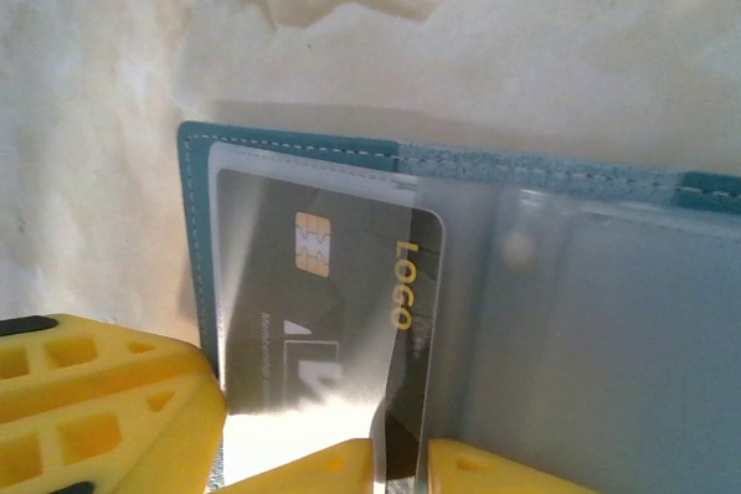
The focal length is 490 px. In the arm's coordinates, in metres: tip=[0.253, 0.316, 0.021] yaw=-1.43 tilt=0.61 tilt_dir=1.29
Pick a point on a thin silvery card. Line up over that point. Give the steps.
Thin silvery card: pixel (327, 261)
Spot straight below the gripper: (405, 458)
Gap right in the image ≈ -0.017 m
Gap up in the image ≈ 0.038 m
Image right, in the arm's axes = (cos(yaw), sin(yaw)) = (cos(-1.43), sin(-1.43)) = (0.140, -0.990)
Image up, in the arm's axes = (-sin(yaw), cos(yaw)) = (0.990, 0.140)
Move = gap right × image right + gap up × image up = -0.017 × (0.140, -0.990) + 0.038 × (0.990, 0.140) = (0.035, 0.022) m
Goal = tip + move = (0.253, 0.316) + (0.035, 0.022) = (0.288, 0.338) m
Length of the move = √(0.035² + 0.022²) = 0.041 m
Lined up before moving (within 0.02 m)? 0.041 ≥ 0.02, so no
